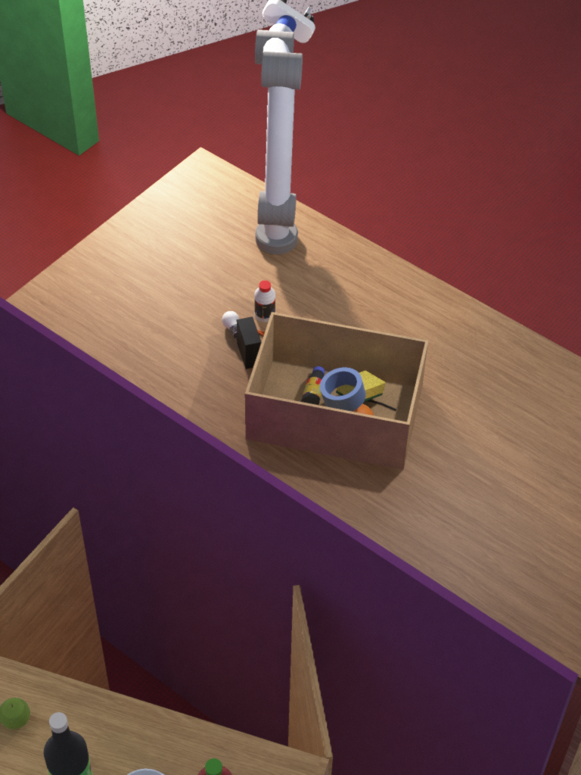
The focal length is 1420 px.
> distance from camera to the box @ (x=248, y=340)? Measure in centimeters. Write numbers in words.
Three hundred forty-four centimetres.
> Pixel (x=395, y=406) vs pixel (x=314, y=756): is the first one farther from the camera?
Yes.
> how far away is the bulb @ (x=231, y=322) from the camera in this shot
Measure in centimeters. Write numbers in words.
Three hundred fifty-five centimetres.
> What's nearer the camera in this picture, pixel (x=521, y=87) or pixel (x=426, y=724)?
Pixel (x=426, y=724).
